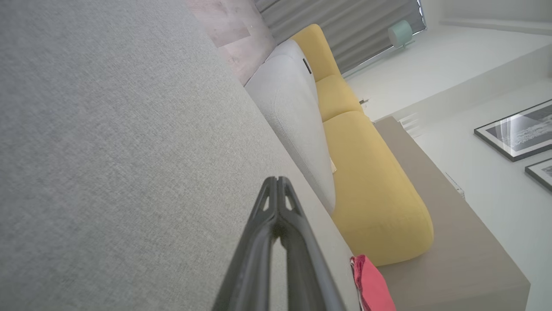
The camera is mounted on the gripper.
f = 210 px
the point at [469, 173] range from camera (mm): 1364
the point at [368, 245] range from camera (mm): 881
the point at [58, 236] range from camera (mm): 108
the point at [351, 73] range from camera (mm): 3315
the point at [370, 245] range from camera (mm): 879
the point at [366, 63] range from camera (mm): 3287
